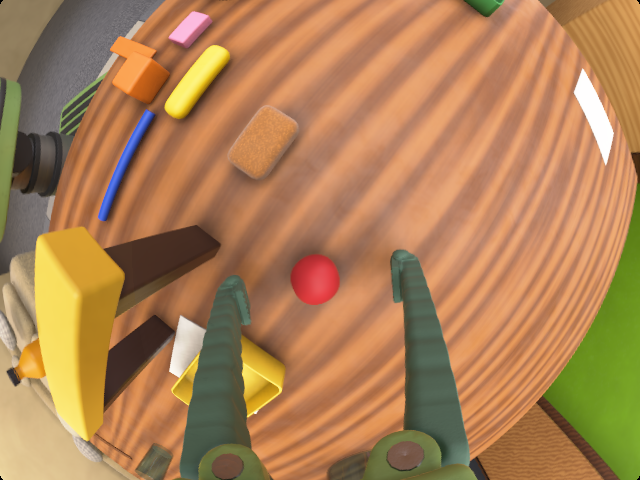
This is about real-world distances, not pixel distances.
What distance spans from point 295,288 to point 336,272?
4.1 cm

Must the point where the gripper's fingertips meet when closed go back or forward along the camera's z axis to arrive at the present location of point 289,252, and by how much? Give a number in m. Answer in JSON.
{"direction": "forward", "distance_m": 0.023}

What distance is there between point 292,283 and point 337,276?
43mm

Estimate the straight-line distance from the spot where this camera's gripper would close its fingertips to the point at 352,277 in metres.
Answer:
0.046

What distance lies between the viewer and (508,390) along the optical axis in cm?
30.3

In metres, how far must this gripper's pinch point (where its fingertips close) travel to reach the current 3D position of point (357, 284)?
0.053

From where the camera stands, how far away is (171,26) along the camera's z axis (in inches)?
7.80

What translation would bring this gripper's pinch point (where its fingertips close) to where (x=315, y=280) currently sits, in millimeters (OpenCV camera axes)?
(-2, -6, -21)

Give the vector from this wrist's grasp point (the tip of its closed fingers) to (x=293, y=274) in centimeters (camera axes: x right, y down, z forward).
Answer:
(-2.4, -0.9, -0.6)

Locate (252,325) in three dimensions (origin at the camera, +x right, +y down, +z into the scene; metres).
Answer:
(-0.081, 0.103, 0.267)

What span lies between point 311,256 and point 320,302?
4.5 cm

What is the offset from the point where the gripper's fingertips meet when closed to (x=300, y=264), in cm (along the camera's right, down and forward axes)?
(-1.7, -1.8, -0.5)

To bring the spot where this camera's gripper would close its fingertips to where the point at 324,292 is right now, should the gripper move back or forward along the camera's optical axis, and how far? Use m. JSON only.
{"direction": "back", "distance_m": 0.020}

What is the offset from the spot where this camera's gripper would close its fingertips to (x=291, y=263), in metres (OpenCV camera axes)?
(-0.029, -0.016, 0.025)

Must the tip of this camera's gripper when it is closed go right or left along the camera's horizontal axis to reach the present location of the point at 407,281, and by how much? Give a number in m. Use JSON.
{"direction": "right", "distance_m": 0.063}

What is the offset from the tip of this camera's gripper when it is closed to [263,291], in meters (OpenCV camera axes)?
(-0.062, 0.016, 0.030)

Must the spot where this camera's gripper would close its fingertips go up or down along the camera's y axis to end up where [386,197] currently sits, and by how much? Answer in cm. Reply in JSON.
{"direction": "up", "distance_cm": 8.6}

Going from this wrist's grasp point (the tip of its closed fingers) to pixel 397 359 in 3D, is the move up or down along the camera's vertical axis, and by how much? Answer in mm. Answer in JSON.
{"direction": "down", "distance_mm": 116}

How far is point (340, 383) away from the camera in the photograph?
11.16 inches

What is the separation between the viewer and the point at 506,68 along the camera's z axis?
210mm
